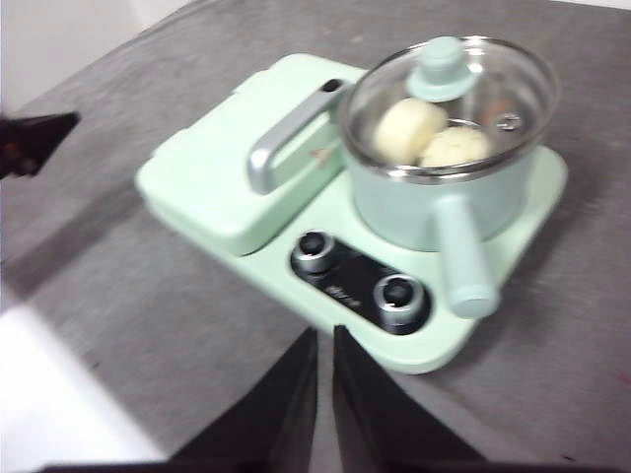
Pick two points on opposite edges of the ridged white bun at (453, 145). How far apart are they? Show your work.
Physical span ≈ 4.8 cm
Edges: (426, 147), (490, 143)
Span in pixels = sqrt((490 - 426)^2 + (147 - 143)^2) = 64 px
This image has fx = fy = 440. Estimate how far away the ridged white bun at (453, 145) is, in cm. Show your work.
Depth = focal length * physical span / span in pixels = 440 * 4.8 / 64 = 33.0 cm
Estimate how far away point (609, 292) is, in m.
0.374
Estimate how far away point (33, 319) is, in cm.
46.3
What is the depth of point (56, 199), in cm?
58.2
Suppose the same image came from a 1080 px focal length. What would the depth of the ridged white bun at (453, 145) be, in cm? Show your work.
Depth = focal length * physical span / span in pixels = 1080 * 4.8 / 64 = 81.0 cm
